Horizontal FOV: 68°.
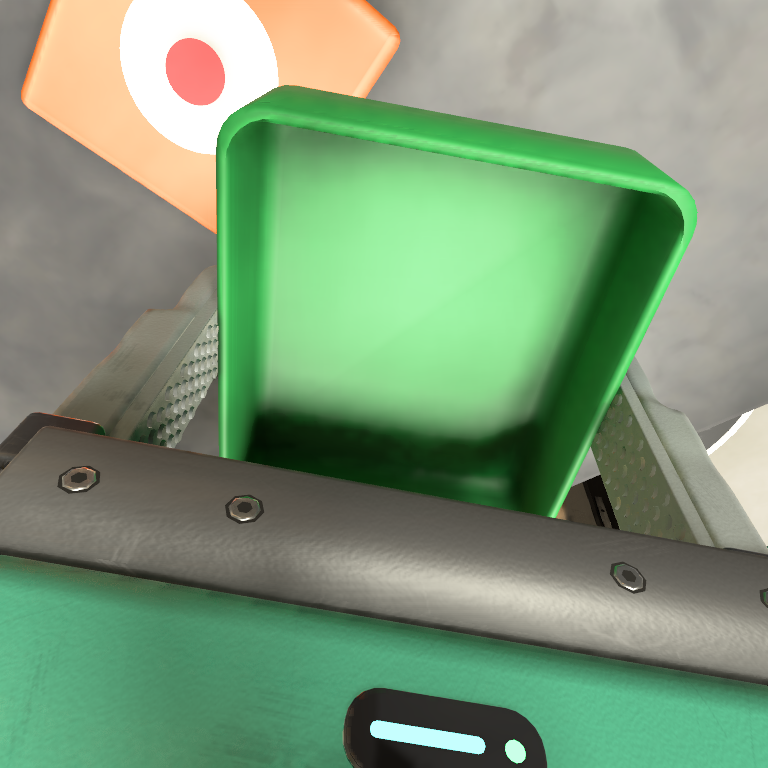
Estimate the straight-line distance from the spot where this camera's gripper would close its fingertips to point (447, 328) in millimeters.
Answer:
11

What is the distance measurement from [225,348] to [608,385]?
3.75 inches

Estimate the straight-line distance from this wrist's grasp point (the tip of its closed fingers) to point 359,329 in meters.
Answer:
0.018

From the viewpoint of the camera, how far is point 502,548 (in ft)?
0.244

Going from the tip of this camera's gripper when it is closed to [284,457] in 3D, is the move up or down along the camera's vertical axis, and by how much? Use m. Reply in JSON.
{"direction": "down", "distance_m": 0.040}

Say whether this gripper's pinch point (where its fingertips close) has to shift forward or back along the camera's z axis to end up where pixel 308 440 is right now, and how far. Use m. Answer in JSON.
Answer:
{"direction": "forward", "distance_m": 0.033}

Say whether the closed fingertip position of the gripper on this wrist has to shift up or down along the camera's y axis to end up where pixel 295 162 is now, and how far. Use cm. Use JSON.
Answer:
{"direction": "up", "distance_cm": 4.3}

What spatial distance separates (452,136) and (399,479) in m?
0.119

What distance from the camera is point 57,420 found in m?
0.091

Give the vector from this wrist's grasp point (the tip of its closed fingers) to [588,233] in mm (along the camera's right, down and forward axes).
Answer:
(45, -26, -14)

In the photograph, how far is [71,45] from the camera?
0.249 metres

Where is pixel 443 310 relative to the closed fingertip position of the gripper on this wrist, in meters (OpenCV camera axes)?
(0.008, -0.008, 0.001)

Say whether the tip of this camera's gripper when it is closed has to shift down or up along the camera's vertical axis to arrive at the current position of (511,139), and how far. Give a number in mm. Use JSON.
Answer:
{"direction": "up", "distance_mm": 38}

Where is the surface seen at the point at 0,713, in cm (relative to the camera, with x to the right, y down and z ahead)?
(-3.3, 2.8, 4.8)

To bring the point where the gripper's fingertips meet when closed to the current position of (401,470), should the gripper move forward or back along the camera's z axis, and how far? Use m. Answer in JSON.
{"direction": "forward", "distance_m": 0.036}

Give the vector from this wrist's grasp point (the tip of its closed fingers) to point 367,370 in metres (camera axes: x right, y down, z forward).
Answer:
(-0.014, 0.010, 0.015)

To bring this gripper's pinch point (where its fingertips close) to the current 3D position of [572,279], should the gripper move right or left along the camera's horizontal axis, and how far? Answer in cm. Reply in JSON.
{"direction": "right", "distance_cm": 4.3}

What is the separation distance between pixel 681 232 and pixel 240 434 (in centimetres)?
12.8

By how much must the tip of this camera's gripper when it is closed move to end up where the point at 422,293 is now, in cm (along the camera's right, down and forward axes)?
(0.2, -1.2, -0.1)

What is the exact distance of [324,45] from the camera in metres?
0.244
